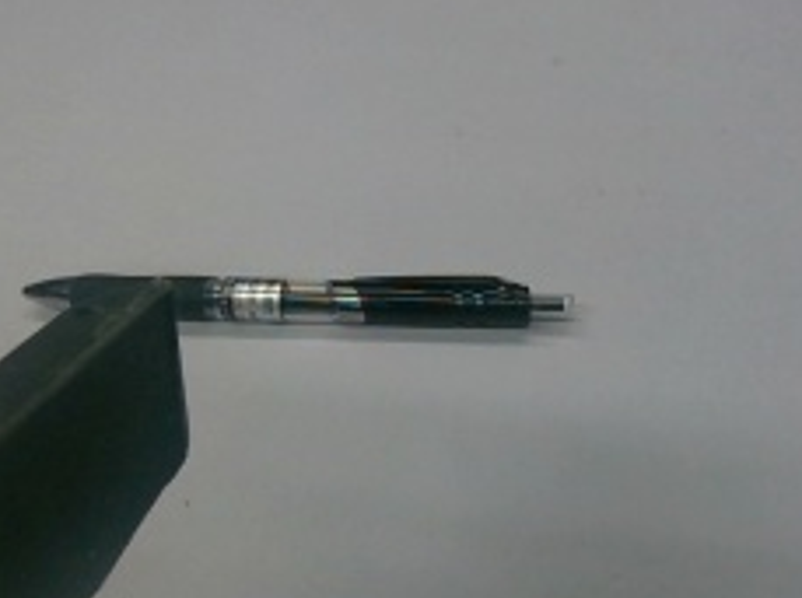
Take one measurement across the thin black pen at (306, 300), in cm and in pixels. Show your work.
Real size ≈ 14.3 cm
Opposite edges: (47, 298), (572, 303)
Apparent size = √((572 − 47)² + (303 − 298)²) = 525 px
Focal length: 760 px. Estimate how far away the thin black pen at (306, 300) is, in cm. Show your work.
Distance from the camera = focal length × real size ÷ apparent size = 760 × 14.3 ÷ 525 = 20.7 cm
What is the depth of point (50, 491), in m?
0.068
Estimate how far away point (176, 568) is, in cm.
16.5
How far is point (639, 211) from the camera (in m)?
0.225
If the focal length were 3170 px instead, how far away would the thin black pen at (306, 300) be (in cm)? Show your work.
Distance from the camera = focal length × real size ÷ apparent size = 3170 × 14.3 ÷ 525 = 86.3 cm
